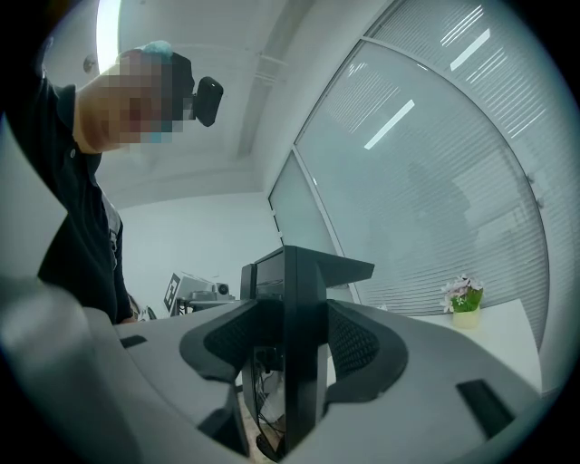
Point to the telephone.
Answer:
[294, 309]

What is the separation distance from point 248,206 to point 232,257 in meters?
0.76

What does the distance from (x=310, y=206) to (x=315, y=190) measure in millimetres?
158

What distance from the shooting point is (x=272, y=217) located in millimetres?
1940

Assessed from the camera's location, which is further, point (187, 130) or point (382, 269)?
point (187, 130)

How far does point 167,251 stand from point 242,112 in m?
2.10

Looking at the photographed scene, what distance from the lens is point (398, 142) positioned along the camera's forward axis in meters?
0.51

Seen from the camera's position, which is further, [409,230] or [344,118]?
[344,118]

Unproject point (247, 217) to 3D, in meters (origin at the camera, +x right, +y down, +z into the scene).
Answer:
(-0.592, -0.198, 1.826)

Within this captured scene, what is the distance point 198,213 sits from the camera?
1.61m

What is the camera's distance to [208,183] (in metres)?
1.88

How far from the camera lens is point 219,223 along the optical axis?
1.67 metres

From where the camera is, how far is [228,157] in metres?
2.15

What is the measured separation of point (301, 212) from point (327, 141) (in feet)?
2.22

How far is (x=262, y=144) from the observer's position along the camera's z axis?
1.87 metres

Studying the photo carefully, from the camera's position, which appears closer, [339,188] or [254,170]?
[339,188]

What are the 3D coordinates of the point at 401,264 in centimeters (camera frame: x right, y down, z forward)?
(59.6, 17.6, 60.7)

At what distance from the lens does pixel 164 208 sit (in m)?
1.47
